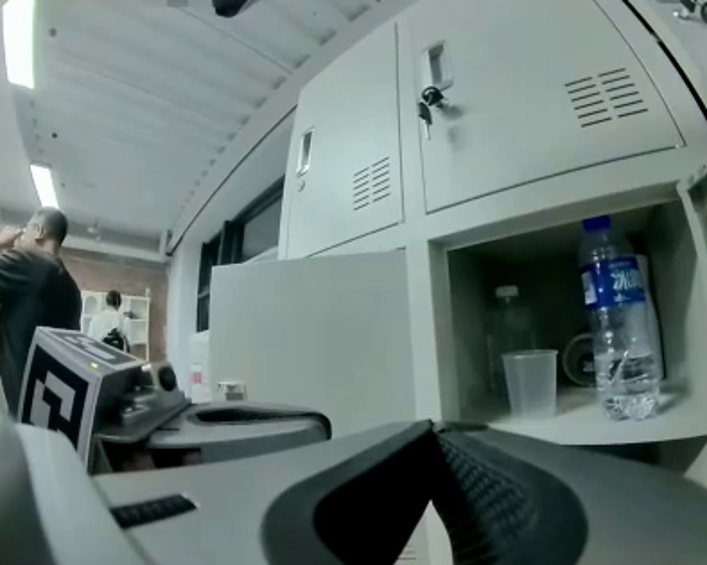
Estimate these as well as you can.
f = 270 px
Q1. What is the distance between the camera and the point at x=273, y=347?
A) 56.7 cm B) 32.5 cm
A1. B

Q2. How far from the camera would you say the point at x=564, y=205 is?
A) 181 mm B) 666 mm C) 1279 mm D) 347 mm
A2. A

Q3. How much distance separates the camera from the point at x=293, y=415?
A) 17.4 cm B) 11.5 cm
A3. A

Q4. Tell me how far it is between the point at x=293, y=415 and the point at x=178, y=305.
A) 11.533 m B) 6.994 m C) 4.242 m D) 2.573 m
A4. C

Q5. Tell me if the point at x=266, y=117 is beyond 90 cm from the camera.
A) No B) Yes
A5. B

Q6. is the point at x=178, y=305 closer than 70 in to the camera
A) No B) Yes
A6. A

